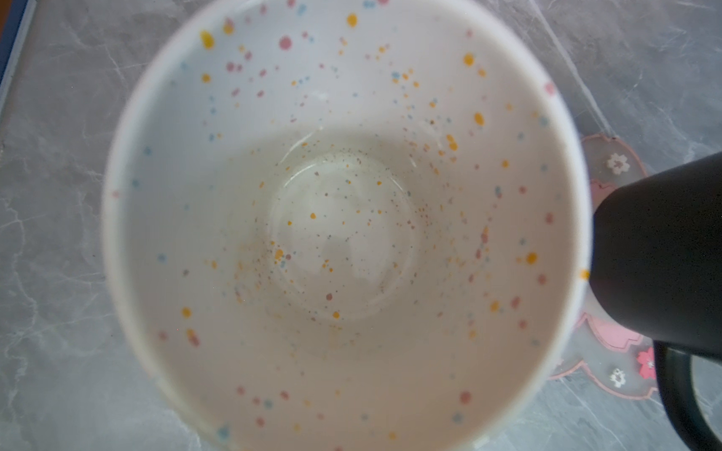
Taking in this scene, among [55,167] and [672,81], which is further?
[672,81]

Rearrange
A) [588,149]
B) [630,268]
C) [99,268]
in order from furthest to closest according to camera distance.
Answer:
[588,149] > [99,268] > [630,268]

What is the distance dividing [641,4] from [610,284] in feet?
0.660

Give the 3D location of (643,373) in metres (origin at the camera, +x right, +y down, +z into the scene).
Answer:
(0.176, 0.086, 0.182)

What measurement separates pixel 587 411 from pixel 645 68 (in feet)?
0.711

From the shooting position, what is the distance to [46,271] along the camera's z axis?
0.162 m

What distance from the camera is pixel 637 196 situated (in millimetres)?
132

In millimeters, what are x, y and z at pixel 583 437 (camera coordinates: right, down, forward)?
(136, 121, 177)

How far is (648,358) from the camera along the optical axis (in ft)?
0.600

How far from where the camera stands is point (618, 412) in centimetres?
18.0

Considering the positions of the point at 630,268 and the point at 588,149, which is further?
the point at 588,149

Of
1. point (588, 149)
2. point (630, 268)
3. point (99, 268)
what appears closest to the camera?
point (630, 268)

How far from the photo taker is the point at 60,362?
158mm

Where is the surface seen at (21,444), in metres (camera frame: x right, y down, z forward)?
(-0.193, 0.117, 0.152)

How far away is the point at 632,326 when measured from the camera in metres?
0.139

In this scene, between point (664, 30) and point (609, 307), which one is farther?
point (664, 30)

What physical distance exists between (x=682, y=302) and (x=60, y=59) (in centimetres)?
33.9

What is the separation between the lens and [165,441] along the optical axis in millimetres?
158

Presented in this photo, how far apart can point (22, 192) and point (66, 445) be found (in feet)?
0.467

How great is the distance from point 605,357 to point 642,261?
0.313 feet

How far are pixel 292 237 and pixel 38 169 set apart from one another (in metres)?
0.168

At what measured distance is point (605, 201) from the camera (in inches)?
5.96

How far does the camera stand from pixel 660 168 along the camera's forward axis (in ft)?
0.647
